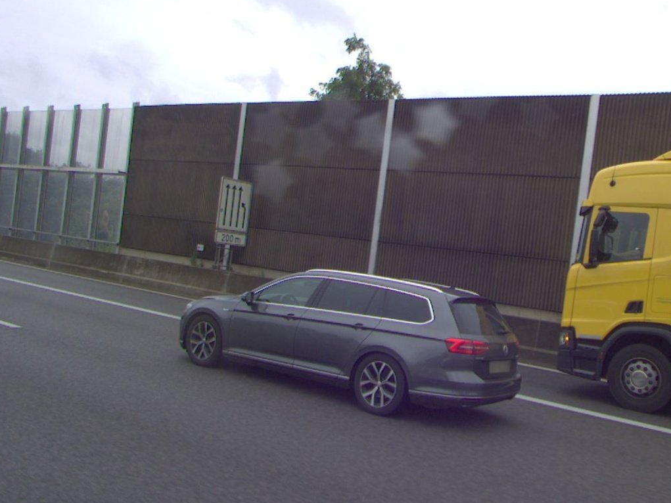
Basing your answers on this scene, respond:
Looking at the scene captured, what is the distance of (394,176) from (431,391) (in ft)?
41.8

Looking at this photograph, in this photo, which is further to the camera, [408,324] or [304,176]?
[304,176]

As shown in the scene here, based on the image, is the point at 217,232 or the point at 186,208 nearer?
the point at 217,232

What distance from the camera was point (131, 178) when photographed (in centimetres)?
2617

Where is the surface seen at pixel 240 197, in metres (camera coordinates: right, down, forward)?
(-2.96, -1.66, 21.61)

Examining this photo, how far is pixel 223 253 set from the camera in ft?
74.4

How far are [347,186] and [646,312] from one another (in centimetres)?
1178

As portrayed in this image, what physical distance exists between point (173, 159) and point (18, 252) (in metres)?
7.90

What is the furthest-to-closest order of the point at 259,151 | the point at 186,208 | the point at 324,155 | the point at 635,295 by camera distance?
the point at 186,208
the point at 259,151
the point at 324,155
the point at 635,295

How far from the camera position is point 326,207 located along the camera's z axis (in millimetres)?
20072

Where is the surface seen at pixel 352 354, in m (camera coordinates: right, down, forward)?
(0.20, 1.09, 7.12)

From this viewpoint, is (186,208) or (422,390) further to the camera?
(186,208)

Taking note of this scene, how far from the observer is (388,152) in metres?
18.9

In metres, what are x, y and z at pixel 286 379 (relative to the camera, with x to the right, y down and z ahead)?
(-0.59, 1.57, 8.33)

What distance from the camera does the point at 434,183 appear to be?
17805 mm

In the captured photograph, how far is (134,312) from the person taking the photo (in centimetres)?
1406

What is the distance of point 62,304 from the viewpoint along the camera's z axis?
1383 centimetres

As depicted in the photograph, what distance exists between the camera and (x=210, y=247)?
75.9ft

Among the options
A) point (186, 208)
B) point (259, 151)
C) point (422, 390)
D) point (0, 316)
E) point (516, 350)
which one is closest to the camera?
point (516, 350)

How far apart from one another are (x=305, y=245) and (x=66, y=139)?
1453 centimetres

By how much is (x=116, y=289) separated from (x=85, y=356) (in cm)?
1179

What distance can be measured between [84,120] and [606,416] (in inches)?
1034

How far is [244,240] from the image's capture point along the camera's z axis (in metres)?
21.8
